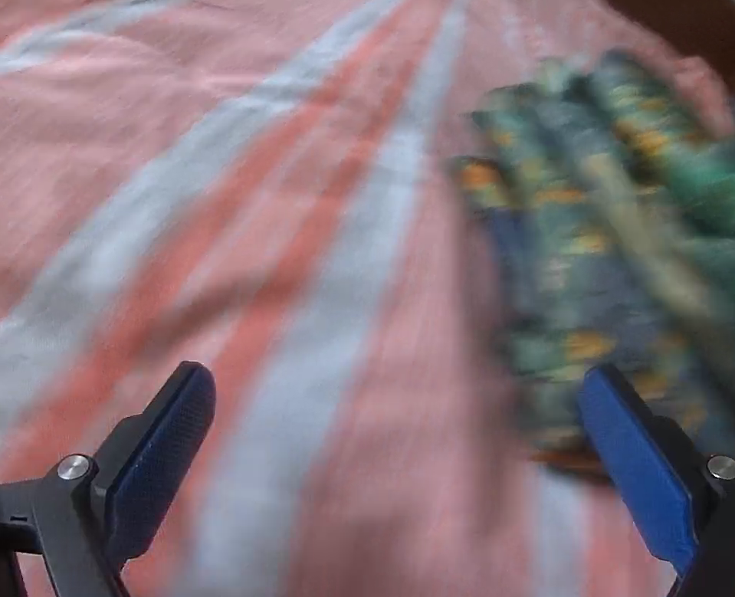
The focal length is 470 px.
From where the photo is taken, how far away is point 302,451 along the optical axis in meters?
0.12

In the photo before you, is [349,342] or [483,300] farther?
[483,300]

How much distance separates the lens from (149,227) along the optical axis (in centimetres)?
13.4

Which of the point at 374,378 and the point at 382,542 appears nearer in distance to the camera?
the point at 382,542

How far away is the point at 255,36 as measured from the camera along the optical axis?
0.23m

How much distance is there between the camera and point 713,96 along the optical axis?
51.41 inches

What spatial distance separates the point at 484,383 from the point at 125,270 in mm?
125

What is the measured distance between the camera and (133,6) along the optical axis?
0.19 metres

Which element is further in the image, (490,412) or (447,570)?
(490,412)

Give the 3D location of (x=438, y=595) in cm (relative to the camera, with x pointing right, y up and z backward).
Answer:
(1.8, -8.3, -11.1)

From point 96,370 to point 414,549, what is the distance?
0.10m

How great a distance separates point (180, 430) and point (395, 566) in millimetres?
68

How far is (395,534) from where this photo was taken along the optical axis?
0.389ft

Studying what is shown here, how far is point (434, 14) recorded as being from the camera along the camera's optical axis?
1.501 ft

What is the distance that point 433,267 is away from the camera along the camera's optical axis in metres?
0.19

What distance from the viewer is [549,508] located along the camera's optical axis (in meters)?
0.14

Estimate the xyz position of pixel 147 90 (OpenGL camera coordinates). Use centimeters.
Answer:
(-9.1, 8.0, -16.2)

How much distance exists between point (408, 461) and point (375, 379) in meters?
0.03

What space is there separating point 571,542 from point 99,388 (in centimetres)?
15.5

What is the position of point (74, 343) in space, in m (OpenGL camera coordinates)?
(-0.075, -0.014, -0.104)

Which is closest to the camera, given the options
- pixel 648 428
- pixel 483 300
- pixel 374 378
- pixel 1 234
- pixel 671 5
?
pixel 648 428

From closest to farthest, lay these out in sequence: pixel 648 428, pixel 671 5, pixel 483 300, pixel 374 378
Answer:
pixel 648 428 < pixel 374 378 < pixel 483 300 < pixel 671 5

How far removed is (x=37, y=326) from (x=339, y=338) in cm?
9.1
